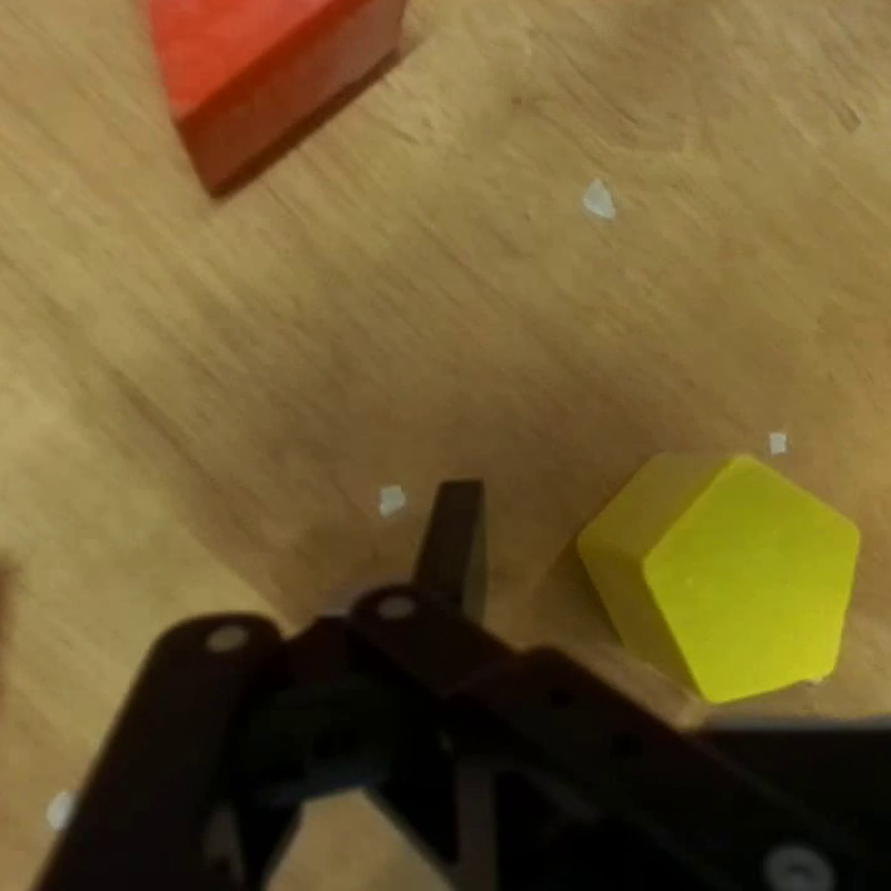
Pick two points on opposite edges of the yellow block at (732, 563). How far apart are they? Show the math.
Physical span: about 4.3 cm
Endpoints: (659, 669), (790, 481)
Apparent span = sqrt((790 - 659)^2 + (669 - 481)^2) = 229 px
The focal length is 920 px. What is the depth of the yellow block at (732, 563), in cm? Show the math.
Depth = focal length * physical span / apparent span = 920 * 4.3 / 229 = 17.3 cm
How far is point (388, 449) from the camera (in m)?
0.189
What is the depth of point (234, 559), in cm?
18.2
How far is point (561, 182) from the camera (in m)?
0.199
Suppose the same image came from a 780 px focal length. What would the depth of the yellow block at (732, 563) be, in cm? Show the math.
Depth = focal length * physical span / apparent span = 780 * 4.3 / 229 = 14.6 cm
